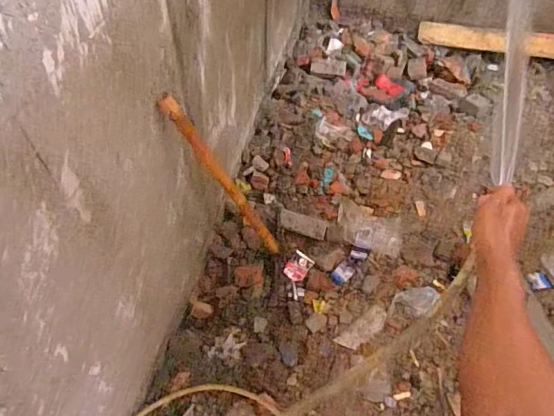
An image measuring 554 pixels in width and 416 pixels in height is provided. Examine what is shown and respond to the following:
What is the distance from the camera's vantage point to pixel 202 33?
1.196 metres

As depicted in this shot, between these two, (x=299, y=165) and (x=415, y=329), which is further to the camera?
(x=299, y=165)

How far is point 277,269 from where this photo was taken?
1.679 m

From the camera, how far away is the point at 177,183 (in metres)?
1.251

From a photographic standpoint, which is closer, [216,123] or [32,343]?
[32,343]

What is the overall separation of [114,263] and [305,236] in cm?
93.3

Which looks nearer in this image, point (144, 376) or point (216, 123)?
point (144, 376)

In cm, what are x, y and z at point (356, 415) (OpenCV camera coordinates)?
(25.0, 65.1, 133.6)

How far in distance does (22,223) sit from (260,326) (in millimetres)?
1035

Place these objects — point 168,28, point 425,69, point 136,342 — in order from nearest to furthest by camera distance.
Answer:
point 168,28 → point 136,342 → point 425,69

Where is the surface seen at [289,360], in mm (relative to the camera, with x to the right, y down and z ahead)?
(44, 522, 1454)

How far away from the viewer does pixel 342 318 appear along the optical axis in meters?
1.550

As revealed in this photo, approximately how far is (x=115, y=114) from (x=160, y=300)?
2.185 ft

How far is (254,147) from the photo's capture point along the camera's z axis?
199.1cm

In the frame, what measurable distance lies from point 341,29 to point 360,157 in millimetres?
949

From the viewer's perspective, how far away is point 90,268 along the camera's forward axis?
0.882 m

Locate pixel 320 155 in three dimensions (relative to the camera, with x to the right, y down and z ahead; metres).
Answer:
(0.209, -0.250, 2.032)

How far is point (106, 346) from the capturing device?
1.025 m

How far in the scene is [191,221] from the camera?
1.439 meters

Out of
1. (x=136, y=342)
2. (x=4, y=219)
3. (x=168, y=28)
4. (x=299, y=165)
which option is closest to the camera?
(x=4, y=219)

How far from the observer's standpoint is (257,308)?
1585 mm

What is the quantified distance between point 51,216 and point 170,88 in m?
0.480

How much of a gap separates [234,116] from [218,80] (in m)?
0.283
